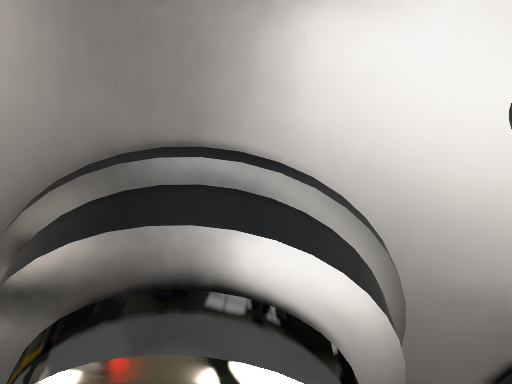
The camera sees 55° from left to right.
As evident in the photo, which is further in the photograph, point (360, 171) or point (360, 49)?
point (360, 171)

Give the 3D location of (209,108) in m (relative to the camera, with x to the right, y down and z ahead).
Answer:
(-0.019, -0.035, 0.202)

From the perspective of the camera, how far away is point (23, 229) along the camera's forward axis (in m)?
0.216

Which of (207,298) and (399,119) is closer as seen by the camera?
(207,298)

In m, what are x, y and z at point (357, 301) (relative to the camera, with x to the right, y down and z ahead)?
(0.041, 0.044, 0.196)

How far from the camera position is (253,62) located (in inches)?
7.56

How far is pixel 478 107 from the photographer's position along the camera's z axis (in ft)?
0.667

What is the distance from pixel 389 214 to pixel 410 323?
2.97 inches

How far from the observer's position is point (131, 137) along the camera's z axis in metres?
0.208

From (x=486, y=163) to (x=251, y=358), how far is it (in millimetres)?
137

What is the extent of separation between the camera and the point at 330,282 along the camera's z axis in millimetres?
190

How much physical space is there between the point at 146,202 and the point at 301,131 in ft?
0.233

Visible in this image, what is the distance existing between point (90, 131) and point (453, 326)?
0.706 ft

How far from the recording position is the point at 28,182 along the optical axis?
21.8cm

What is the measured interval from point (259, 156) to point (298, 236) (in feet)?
0.139

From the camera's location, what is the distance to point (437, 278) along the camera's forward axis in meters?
0.252

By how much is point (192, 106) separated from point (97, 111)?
0.129 ft

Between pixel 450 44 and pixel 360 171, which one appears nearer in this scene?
pixel 450 44

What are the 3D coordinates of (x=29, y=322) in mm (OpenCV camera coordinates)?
(-90, 52, 194)

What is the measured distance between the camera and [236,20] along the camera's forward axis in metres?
0.184

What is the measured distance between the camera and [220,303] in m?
0.177
